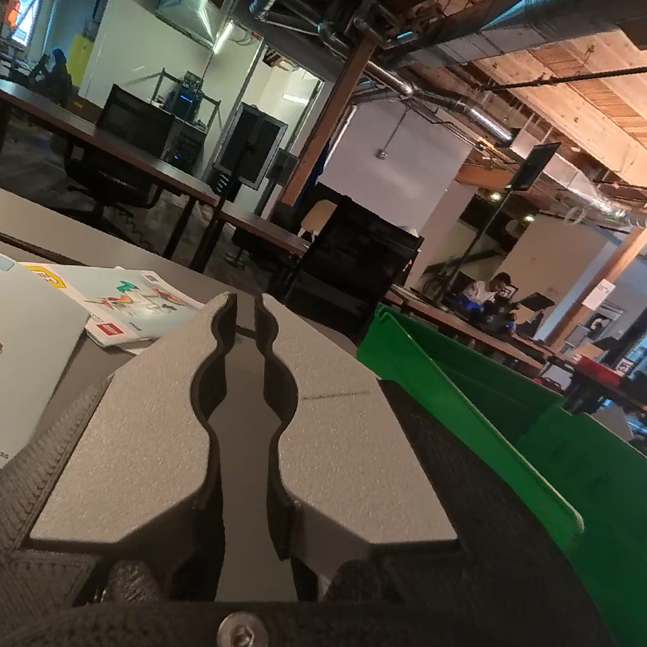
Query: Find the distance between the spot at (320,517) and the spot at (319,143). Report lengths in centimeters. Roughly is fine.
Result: It comes to 533 cm.
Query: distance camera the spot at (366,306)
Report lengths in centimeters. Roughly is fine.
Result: I'd estimate 225 cm.
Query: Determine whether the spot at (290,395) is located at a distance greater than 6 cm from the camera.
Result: Yes.
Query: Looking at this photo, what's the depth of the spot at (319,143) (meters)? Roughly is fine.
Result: Somewhere near 4.99 m.
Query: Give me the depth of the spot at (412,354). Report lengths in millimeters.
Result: The camera is 315 mm from the spot at (412,354).
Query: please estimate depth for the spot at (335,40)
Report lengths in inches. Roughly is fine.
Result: The spot at (335,40) sits about 193 in away.
